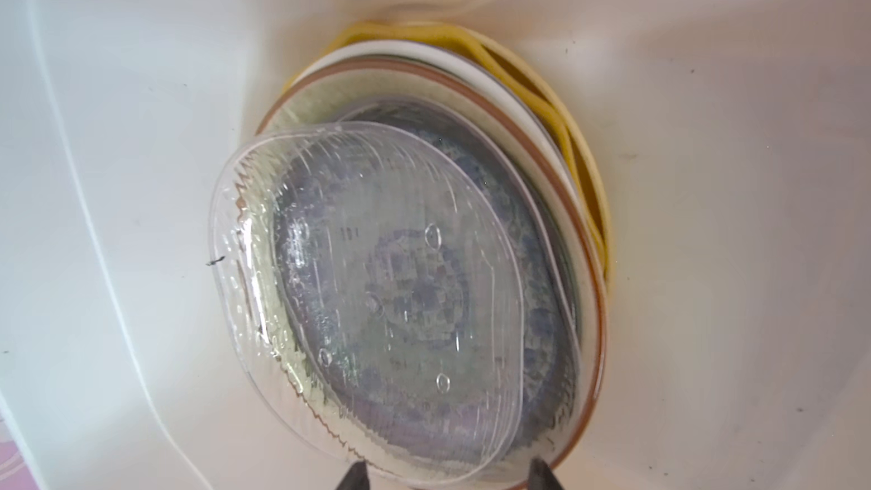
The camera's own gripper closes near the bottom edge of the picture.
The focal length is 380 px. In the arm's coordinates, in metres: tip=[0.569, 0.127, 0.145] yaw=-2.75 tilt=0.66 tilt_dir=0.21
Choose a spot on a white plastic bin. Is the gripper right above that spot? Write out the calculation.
White plastic bin: pixel (764, 76)
Where the gripper would land: (544, 360)
Gap right in the image ~ 0.046 m
Gap up in the image ~ 0.093 m
Image right, in the arm's axes = (cos(yaw), sin(yaw)) = (cos(-2.75), sin(-2.75)) = (-0.924, -0.382)
Image up, in the arm's axes = (-sin(yaw), cos(yaw)) = (0.382, -0.924)
Move = gap right * image right + gap up * image up = 0.046 * (-0.924, -0.382) + 0.093 * (0.382, -0.924) = (-0.007, -0.104) m
Goal = tip + move = (0.569, 0.127) + (-0.007, -0.104) = (0.562, 0.023) m
Distance to move = sqrt((-0.007)**2 + (-0.104)**2) = 0.104 m
Lined up (within 0.02 m)? 0.104 >= 0.02, so no
